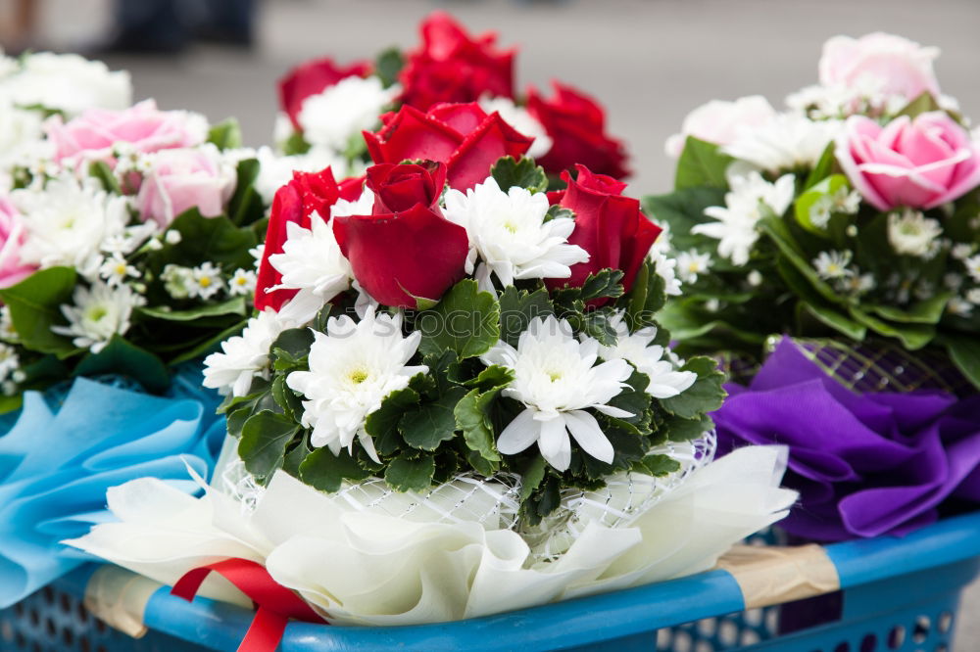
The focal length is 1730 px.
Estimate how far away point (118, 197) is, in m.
0.827
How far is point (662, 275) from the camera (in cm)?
72.1
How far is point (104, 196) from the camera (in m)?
0.823
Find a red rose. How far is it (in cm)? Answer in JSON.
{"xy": [447, 139], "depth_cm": 73.1}
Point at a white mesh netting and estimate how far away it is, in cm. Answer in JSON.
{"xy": [506, 498], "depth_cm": 66.5}
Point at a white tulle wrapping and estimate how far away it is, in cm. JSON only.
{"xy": [430, 549], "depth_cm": 66.1}
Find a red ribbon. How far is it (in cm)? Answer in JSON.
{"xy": [261, 596], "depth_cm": 67.5}
